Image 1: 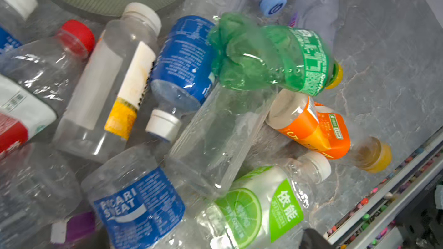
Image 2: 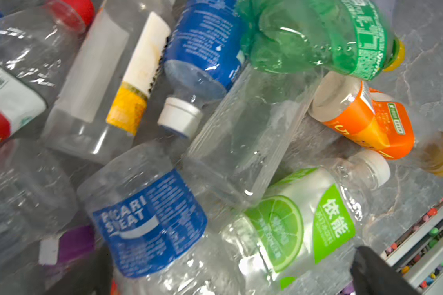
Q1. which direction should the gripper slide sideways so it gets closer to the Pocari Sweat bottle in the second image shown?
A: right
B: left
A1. B

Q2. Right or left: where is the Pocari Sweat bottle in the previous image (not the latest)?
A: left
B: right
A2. A

